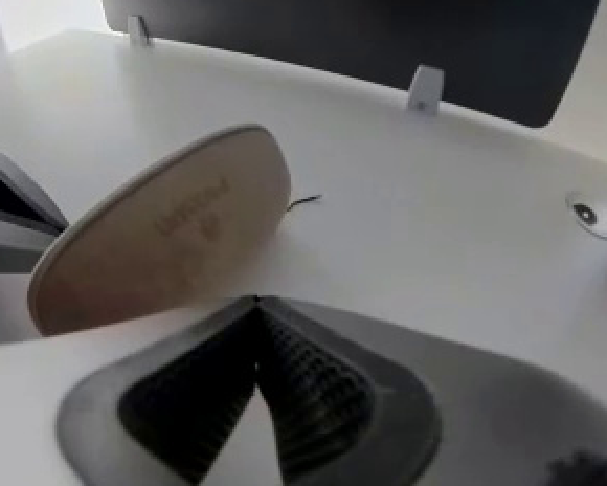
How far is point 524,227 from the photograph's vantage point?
0.887ft

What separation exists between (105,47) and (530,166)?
72.4cm

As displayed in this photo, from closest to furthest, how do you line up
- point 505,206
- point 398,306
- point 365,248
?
point 398,306
point 365,248
point 505,206

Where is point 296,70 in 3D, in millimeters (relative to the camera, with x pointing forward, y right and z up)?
(420, -6, 252)

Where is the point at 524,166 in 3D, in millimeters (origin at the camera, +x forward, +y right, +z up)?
(318, 248, 69)

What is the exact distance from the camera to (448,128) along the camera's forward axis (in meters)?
0.351

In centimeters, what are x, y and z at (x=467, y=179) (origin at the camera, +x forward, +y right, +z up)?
(30.3, 16.6, 5.6)

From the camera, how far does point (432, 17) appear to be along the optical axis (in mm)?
281

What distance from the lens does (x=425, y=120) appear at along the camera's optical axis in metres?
0.358

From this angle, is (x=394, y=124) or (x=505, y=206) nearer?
(x=505, y=206)

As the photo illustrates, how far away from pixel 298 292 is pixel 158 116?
0.273 m

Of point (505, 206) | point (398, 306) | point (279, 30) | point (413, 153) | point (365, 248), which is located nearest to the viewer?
point (398, 306)

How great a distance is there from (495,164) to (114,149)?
0.417 metres

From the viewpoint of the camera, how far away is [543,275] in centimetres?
24.3

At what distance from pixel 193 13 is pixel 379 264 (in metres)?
0.450

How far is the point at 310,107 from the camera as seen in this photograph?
0.362 metres

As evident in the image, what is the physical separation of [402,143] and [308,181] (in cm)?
12.2

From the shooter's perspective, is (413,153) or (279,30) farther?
(279,30)

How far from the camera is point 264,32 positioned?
1.212ft

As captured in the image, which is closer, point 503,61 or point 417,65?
point 503,61

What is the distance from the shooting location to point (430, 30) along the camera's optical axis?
0.293 meters

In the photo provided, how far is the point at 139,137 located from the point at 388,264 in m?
0.287

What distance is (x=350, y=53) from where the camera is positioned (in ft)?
1.153
